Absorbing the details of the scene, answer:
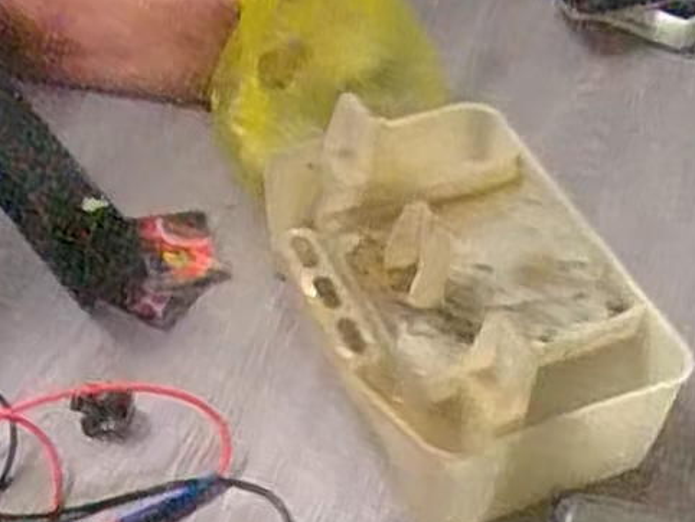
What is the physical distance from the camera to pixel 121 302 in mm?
701

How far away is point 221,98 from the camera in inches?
29.87

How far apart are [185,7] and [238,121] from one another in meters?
0.085

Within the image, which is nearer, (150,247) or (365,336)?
(365,336)

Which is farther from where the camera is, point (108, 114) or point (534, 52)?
point (534, 52)

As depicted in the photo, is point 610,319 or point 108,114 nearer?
point 610,319

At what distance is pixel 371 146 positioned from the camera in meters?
0.653

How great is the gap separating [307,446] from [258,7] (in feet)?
0.937

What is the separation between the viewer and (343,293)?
0.598 meters

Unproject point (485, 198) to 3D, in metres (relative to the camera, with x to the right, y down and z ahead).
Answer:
(0.084, -0.038, 0.665)

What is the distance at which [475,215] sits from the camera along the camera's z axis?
661 mm

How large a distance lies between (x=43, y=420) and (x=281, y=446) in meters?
0.135

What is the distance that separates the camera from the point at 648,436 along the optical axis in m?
0.592

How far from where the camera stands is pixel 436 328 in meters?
0.595

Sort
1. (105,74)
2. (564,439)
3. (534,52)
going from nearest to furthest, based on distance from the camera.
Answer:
(564,439) < (105,74) < (534,52)

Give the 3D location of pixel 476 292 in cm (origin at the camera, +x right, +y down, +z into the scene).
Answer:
(7.3, 1.8, 62.1)

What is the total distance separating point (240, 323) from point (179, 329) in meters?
0.039

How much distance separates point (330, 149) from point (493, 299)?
0.138 meters

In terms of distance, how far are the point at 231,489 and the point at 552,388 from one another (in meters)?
0.183

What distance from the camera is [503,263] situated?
642 mm

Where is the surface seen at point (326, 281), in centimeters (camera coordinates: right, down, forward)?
(-1.1, 1.1, 59.5)

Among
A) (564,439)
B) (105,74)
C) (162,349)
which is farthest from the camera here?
(105,74)

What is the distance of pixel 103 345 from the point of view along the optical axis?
68.3 centimetres
